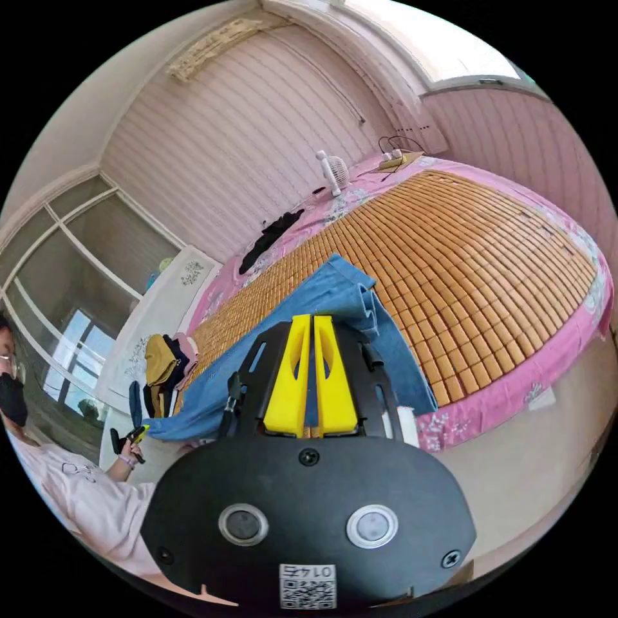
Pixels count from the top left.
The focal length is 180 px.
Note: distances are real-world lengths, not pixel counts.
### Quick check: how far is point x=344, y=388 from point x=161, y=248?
~2.49 meters.

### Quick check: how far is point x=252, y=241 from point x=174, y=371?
~1.43 meters.

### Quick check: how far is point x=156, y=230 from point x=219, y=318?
~1.63 meters.

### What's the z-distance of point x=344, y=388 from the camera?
~0.07 meters.

